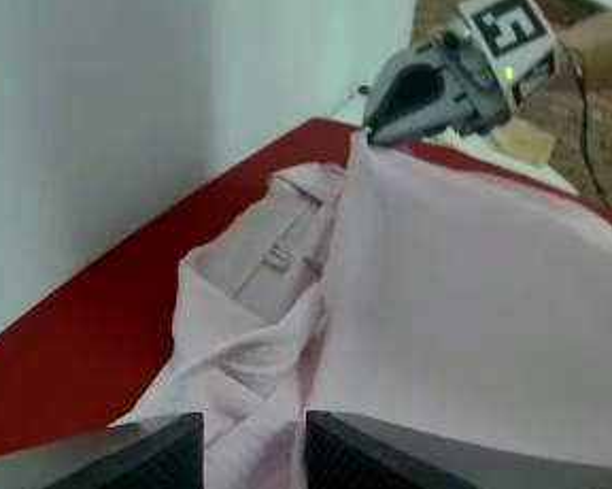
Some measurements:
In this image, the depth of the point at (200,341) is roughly 0.15 m.
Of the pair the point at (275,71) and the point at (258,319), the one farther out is the point at (275,71).
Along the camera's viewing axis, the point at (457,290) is 0.24 m out.
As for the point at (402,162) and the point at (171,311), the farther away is the point at (402,162).
